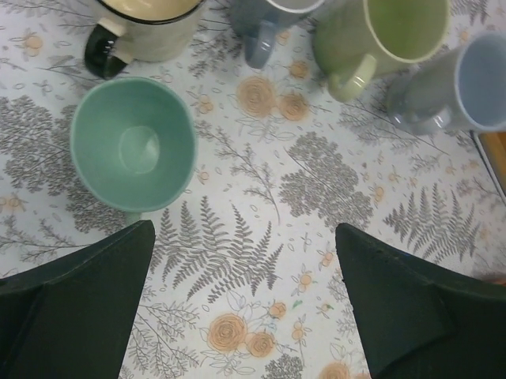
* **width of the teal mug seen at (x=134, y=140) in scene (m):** 0.086
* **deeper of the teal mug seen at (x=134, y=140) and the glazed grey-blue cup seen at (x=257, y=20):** teal mug
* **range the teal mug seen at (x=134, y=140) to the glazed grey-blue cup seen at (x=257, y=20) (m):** 0.143
